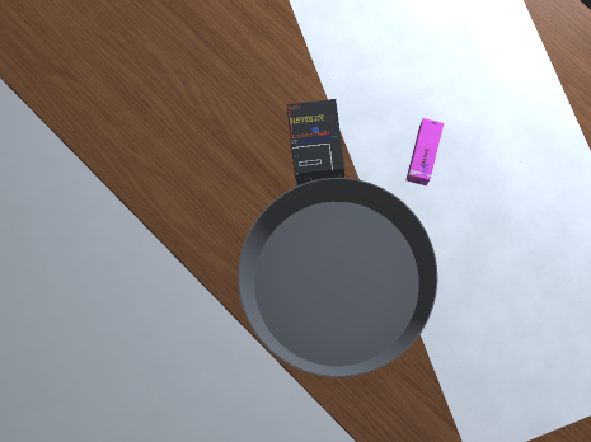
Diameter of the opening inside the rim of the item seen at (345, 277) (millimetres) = 199
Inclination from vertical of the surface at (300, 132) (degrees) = 90
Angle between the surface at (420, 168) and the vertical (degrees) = 90
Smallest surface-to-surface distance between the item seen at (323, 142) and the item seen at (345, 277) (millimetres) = 6
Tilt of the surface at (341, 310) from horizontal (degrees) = 0
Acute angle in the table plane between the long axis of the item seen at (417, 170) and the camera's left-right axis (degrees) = 75
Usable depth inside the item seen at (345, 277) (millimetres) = 113
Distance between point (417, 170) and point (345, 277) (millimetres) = 150
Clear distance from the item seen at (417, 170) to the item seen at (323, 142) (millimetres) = 77
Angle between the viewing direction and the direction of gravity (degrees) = 9
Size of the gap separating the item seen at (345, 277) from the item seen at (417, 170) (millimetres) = 49
